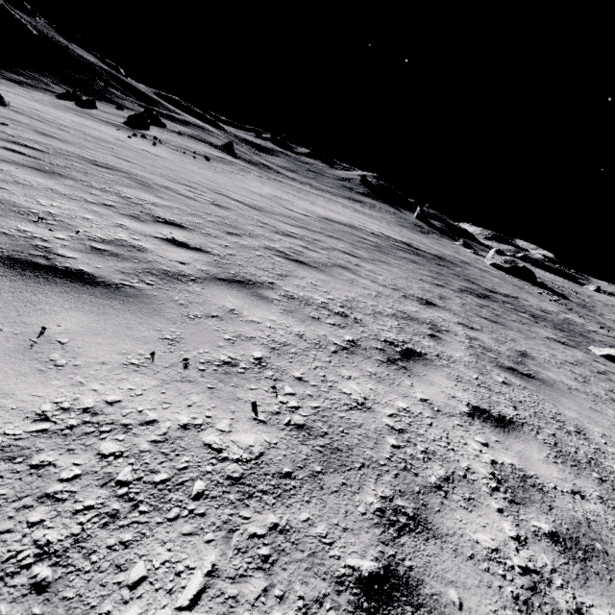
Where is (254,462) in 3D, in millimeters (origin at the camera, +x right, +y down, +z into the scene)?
(-250, 727, 1441)

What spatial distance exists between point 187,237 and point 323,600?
177 inches

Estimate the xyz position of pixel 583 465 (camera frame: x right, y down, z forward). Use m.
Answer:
(2.45, 1.40, 2.72)

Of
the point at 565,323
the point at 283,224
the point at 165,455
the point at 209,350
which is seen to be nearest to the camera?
the point at 165,455

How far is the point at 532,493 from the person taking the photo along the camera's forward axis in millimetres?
2047

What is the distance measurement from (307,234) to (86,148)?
6954 mm

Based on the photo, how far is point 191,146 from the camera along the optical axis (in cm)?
2967

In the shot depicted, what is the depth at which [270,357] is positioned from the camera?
2.39 meters

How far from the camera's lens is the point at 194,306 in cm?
269

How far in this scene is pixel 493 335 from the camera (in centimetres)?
675

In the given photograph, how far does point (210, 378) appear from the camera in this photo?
6.21 feet

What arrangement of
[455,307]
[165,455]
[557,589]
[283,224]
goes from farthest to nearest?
[283,224], [455,307], [557,589], [165,455]

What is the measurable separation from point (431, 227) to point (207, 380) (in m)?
73.9

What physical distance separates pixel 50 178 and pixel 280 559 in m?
5.99

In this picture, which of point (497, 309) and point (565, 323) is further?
point (565, 323)

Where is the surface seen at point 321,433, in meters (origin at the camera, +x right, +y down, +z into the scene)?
(0.08, 0.74, 1.80)

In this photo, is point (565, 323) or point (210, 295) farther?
point (565, 323)

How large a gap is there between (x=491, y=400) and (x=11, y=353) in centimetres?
397

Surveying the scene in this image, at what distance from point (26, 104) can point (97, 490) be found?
21.9 meters

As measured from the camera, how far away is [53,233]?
293 centimetres

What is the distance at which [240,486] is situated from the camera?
51.4 inches

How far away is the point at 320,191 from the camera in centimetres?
4934
